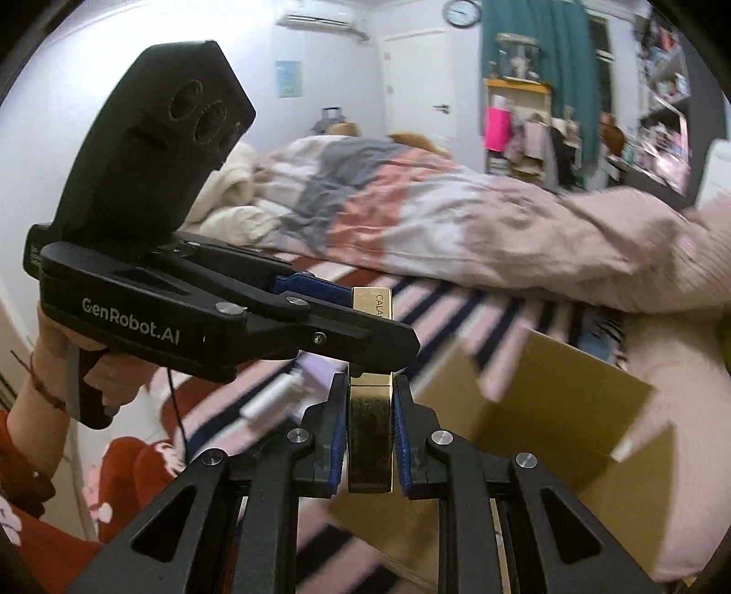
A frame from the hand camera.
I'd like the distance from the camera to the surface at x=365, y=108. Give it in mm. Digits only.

2578

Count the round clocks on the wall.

There is one round clock on the wall.

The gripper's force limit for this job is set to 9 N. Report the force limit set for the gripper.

9 N

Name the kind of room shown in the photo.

It is a bedroom.

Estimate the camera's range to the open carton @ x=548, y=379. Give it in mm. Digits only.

176

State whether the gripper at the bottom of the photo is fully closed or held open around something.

It is held partly open, with its jaws around an object.

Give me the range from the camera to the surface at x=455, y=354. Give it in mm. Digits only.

190

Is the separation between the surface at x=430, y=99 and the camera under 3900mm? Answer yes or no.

yes

